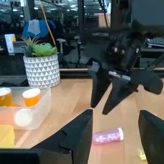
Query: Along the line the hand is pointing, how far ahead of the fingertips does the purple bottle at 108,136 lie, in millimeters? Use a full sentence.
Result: Looking down the gripper's axis, the fingertips are behind the purple bottle at 108,136 by 198 millimeters.
